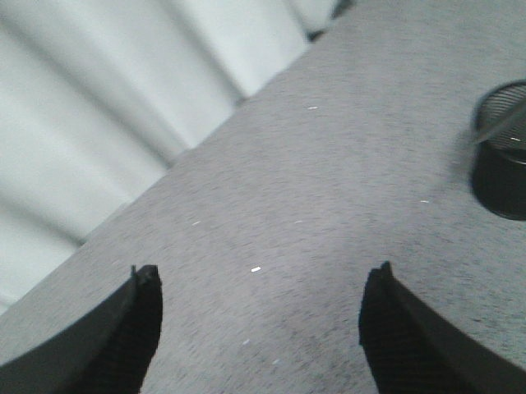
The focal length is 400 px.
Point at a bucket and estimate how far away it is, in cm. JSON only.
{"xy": [503, 172], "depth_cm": 33.9}
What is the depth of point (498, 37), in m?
0.506
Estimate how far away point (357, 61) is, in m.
0.556
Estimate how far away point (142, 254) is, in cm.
49.5
